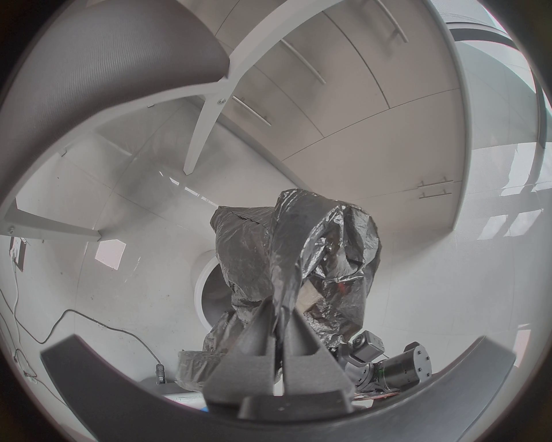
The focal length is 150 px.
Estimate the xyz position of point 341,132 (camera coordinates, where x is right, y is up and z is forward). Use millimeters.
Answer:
(205, 279, 404)

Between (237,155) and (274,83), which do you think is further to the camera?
(237,155)

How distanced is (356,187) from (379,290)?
0.647m

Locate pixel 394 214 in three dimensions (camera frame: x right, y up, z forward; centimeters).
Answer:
(63.1, 3.5, 66.4)

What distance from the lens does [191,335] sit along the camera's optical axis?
0.407 metres

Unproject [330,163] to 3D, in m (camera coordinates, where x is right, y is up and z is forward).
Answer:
(0.212, 0.225, 0.537)

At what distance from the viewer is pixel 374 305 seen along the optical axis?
72.5 cm

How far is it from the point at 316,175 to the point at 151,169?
2.096 feet

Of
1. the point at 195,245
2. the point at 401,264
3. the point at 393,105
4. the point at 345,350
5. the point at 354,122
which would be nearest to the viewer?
the point at 345,350

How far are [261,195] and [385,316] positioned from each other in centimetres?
96.7

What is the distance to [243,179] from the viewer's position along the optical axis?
61.9cm

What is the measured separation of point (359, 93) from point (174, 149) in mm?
608

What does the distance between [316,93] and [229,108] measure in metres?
0.294

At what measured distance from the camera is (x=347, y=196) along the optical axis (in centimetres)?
68.5

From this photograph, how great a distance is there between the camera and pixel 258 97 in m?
0.374

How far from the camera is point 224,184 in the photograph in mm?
560

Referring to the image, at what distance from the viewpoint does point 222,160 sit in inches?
22.11

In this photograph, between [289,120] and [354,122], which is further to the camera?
[289,120]

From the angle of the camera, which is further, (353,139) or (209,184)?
(209,184)

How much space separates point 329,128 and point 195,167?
480 mm

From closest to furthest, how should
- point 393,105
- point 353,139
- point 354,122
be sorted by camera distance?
1. point 393,105
2. point 354,122
3. point 353,139

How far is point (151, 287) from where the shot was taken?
1.172 ft

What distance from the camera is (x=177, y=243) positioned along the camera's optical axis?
432mm
